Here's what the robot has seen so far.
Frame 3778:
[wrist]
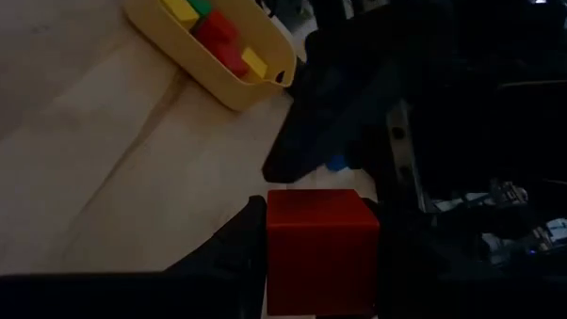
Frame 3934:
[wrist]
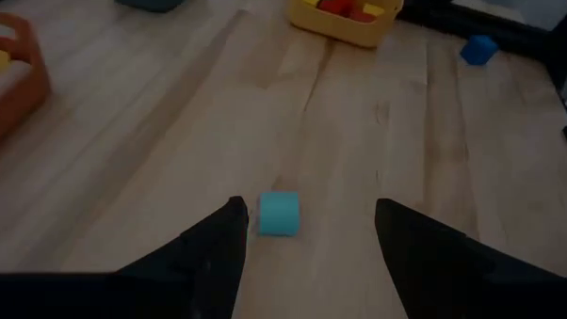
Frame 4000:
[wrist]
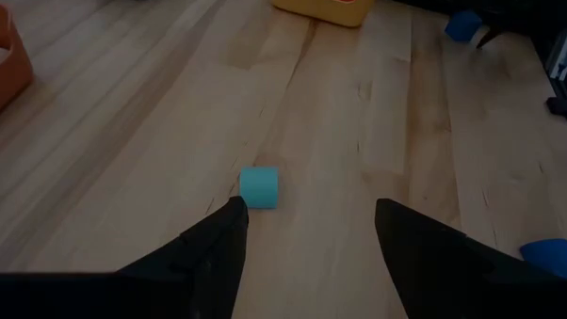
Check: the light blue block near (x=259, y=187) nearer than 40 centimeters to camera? Yes
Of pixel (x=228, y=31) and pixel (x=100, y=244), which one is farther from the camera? Pixel (x=228, y=31)
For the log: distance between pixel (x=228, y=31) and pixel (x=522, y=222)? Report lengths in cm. 37.2 centimeters
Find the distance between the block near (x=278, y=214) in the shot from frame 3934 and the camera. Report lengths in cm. 22.9 centimeters
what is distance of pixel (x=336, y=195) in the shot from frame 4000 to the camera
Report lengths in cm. 25.7 centimeters
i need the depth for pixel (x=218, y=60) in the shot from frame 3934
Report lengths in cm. 35.7 centimeters
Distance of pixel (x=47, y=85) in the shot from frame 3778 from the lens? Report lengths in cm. 17.8 centimeters
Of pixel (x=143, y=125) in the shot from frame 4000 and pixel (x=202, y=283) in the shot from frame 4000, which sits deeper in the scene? Pixel (x=143, y=125) in the shot from frame 4000
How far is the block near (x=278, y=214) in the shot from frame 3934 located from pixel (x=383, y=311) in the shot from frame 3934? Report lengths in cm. 10.1 centimeters
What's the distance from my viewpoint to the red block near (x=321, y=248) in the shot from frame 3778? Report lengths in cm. 7.9 centimeters
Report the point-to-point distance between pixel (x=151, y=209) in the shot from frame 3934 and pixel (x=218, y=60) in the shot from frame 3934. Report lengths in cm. 19.8 centimeters
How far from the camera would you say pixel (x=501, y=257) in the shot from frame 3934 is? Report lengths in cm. 6.5 centimeters
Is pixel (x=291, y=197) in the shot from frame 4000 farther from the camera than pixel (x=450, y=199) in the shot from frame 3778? Yes
